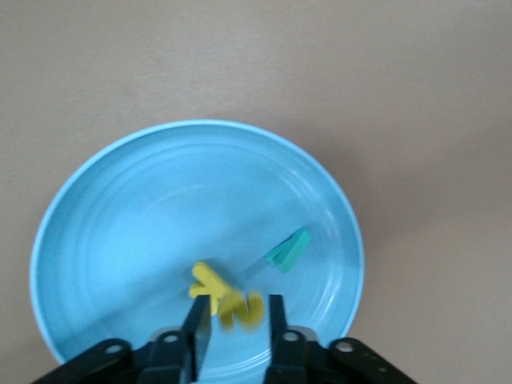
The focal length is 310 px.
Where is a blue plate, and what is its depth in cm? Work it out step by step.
Position in the image: (119, 232)
Opposite edges: (40, 226), (363, 275)
Apparent size = √((363 - 40)² + (275 - 226)²) = 327 px
Physical size ≈ 19.3 cm
Depth = focal length × physical size / apparent size = 310 × 19.3 / 327 = 18.3 cm
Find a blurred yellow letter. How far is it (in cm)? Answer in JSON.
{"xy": [240, 307], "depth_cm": 15.3}
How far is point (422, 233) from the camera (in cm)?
23.1
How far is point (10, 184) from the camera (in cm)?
18.3
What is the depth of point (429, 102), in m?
0.21
